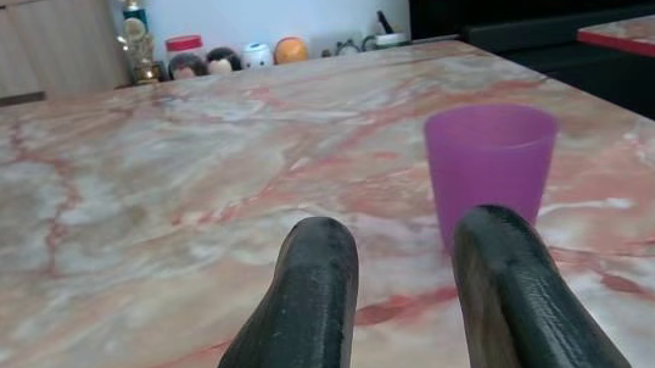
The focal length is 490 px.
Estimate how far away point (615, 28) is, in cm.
84.5
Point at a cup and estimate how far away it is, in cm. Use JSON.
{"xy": [488, 168], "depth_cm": 24.1}
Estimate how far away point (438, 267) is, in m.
0.288
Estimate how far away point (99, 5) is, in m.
1.254
